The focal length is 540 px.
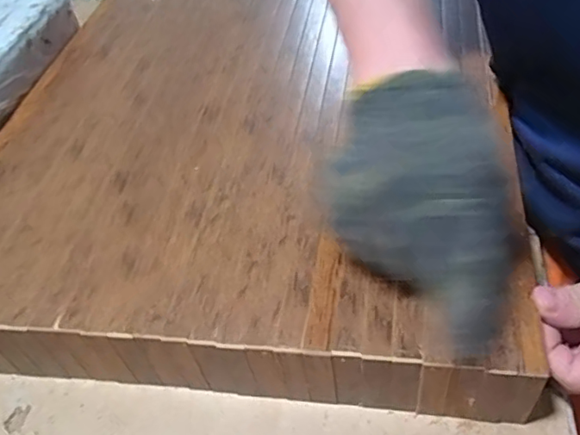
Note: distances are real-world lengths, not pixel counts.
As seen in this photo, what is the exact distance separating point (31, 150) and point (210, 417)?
24.5 centimetres

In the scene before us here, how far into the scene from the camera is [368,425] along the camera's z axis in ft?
1.013

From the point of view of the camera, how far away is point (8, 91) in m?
0.452

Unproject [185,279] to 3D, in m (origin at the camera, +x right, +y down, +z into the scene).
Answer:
(-0.060, 0.037, 0.321)

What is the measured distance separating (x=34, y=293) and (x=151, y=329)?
0.079m

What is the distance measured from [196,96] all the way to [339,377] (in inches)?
10.37

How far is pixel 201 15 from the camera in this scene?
544 mm

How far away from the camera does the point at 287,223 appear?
1.127 ft

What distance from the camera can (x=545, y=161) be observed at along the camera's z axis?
1.158 feet

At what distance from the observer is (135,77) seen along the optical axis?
1.567ft

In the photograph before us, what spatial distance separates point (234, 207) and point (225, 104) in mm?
115

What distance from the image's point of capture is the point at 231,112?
1.409 feet

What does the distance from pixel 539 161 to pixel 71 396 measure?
34.1 centimetres

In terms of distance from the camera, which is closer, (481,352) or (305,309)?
(481,352)

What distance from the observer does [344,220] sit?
0.267 m

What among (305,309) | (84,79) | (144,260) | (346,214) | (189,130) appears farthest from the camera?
(84,79)

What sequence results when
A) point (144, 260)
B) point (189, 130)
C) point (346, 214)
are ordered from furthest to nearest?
point (189, 130), point (144, 260), point (346, 214)

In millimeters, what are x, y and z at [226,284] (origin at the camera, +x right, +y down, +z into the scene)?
(-36, 40, 316)

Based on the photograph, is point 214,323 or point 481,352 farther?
point 214,323

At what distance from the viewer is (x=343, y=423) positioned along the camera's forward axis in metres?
0.312

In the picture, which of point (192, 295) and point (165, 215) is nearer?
point (192, 295)

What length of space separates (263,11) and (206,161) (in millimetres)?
224

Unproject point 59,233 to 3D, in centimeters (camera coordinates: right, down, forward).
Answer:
(-14.7, 1.1, 35.9)
